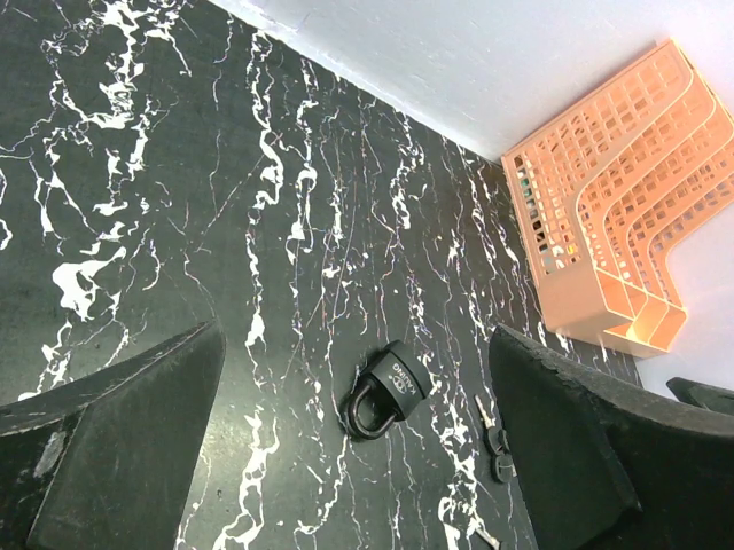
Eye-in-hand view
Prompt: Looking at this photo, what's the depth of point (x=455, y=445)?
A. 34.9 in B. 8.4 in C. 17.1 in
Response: C

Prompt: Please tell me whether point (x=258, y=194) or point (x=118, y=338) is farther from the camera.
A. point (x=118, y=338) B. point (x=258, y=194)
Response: B

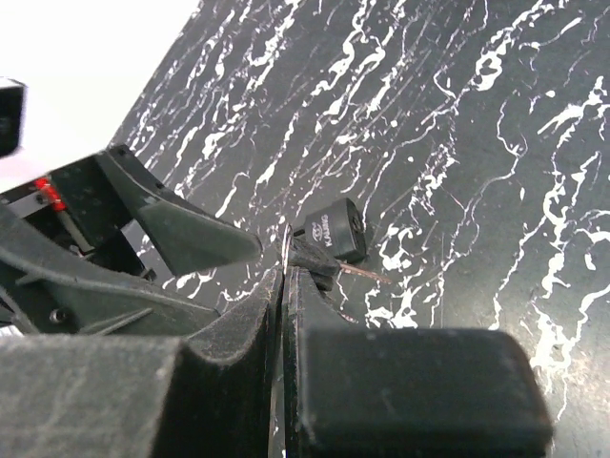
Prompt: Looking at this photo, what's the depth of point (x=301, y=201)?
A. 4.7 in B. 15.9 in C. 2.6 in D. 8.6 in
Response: B

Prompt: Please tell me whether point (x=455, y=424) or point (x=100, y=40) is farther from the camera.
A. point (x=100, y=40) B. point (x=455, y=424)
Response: A

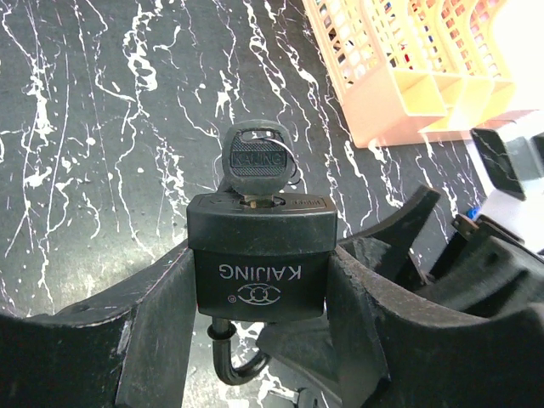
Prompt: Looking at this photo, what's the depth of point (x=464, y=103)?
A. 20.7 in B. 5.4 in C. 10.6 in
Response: A

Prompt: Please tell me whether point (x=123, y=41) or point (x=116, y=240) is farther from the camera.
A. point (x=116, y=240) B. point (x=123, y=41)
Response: B

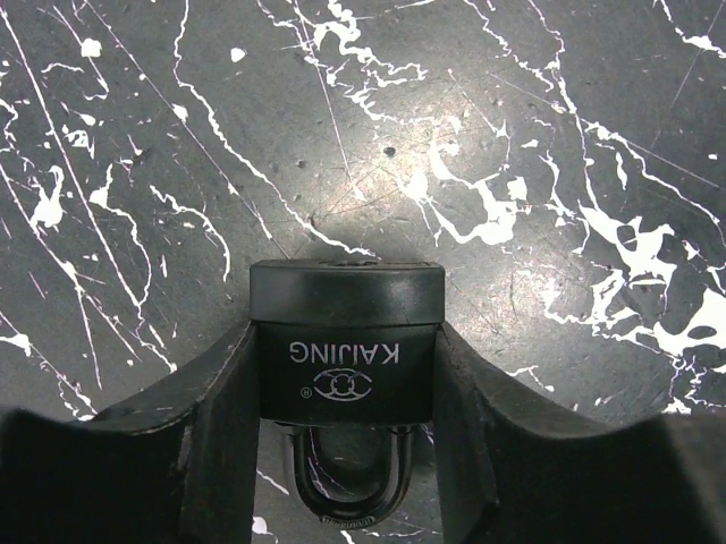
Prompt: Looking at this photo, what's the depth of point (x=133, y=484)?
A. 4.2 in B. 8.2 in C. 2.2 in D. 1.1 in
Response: C

